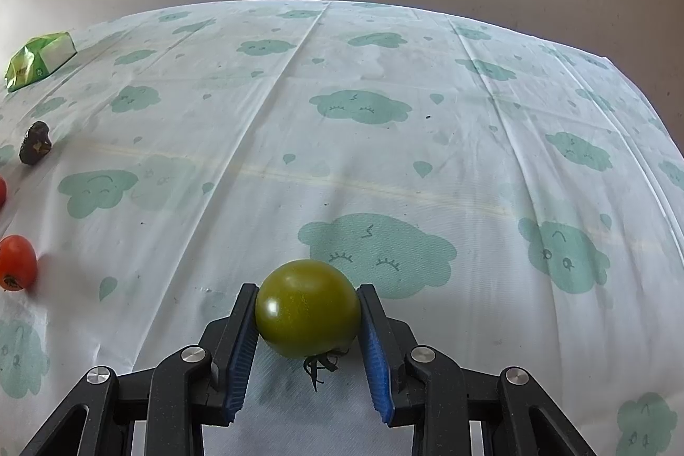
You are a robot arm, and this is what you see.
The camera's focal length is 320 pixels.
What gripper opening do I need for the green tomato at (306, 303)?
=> Roughly 1.4 inches.
